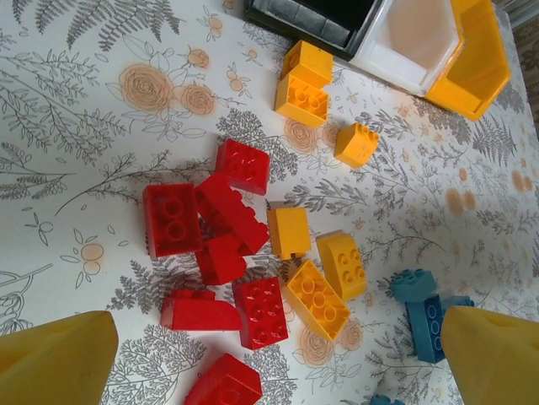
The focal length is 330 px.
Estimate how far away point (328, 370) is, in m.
0.286
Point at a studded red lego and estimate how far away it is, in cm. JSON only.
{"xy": [257, 299], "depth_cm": 24.1}
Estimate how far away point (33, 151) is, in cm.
20.6
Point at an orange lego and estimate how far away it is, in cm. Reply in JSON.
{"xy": [315, 301], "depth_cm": 27.9}
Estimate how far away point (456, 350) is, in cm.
8.7
